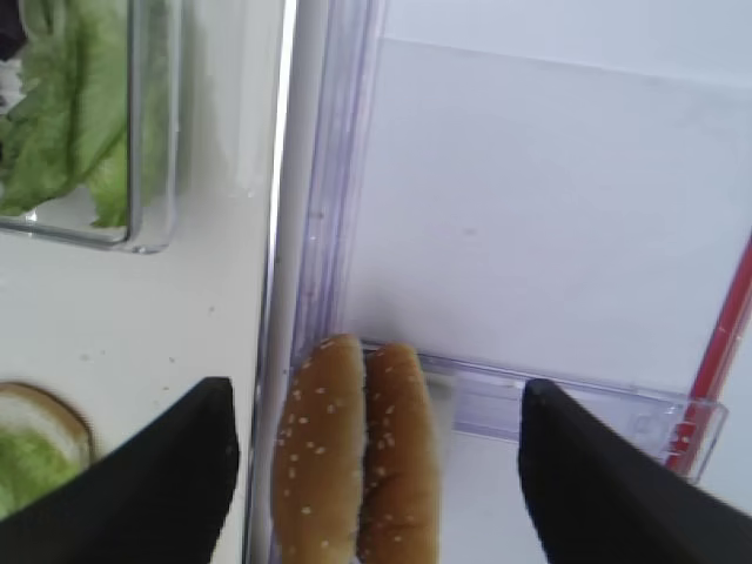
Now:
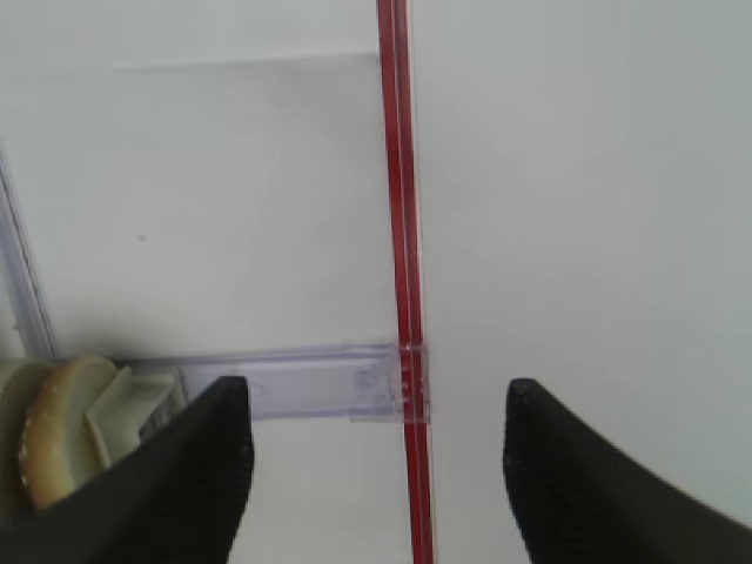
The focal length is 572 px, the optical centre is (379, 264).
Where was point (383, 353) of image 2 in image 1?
[672, 402]
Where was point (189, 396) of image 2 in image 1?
[453, 399]
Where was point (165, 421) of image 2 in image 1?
[450, 424]
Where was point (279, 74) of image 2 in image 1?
[682, 101]
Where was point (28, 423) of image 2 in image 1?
[390, 406]
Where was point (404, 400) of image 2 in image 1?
[673, 453]
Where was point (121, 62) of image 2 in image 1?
[525, 56]
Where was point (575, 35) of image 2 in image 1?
out of view
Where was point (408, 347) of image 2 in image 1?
[704, 402]
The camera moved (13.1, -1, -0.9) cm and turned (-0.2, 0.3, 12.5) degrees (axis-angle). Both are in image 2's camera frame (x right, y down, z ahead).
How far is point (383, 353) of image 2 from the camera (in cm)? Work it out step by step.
Match in image 1: (672, 402)
Lens distortion: small
With the camera's turn undone = (672, 402) rotated by (0.2, -0.3, -12.5) degrees = (691, 333)
Disparity in x = 691 − 383 = 308 px
Pixels from centre = 691 − 379 = 312 px
Depth = (focal length × move right − pixels from centre × move ahead) ÷ disparity = (572 × 13.1 − 312 × (-0.9)) ÷ 308 = (7493.2 − (-280.8)) ÷ 308 = 7774 ÷ 308 = 25.2 cm
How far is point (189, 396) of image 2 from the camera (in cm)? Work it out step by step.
Match in image 1: (453, 399)
Lens distortion: small
With the camera's turn undone = (453, 399) rotated by (0.2, -0.3, -12.5) degrees = (477, 378)
Disparity in x = 477 − 189 = 288 px
Pixels from centre = 477 − 379 = 98 px
Depth = (focal length × move right − pixels from centre × move ahead) ÷ disparity = (572 × 13.1 − 98 × (-0.9)) ÷ 288 = (7493.2 − (-88.2)) ÷ 288 = 7581.4 ÷ 288 = 26.3 cm
